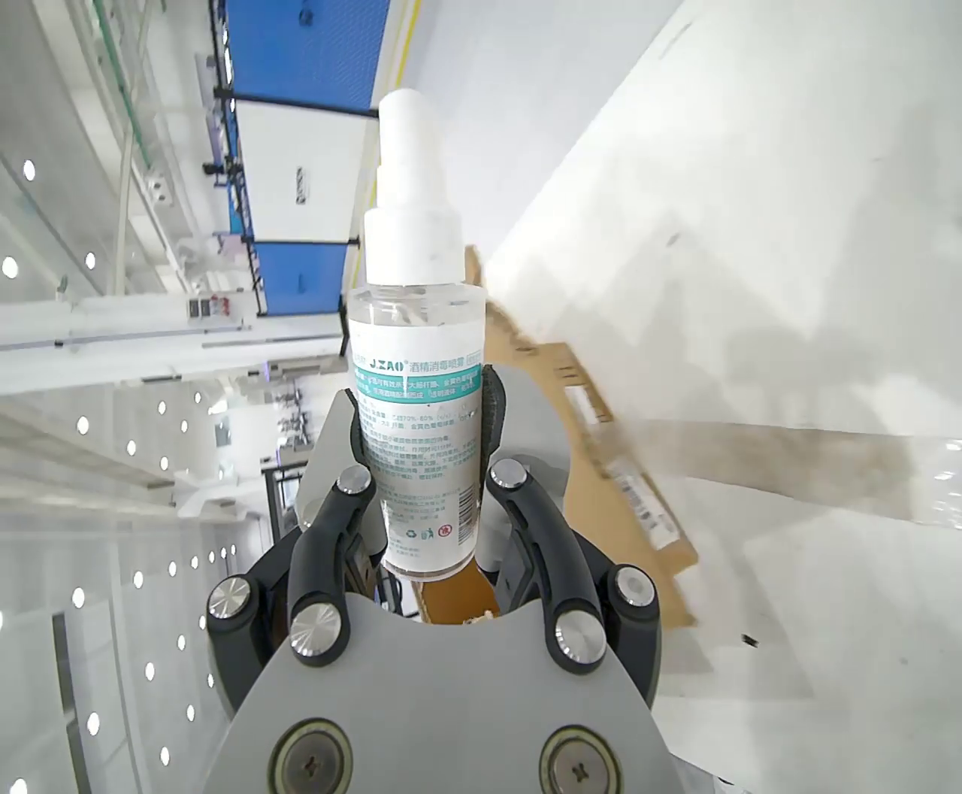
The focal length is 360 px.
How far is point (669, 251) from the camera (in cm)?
27.7
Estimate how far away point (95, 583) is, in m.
3.758
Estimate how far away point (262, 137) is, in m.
2.465
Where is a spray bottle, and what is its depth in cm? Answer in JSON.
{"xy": [415, 321], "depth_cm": 8.9}
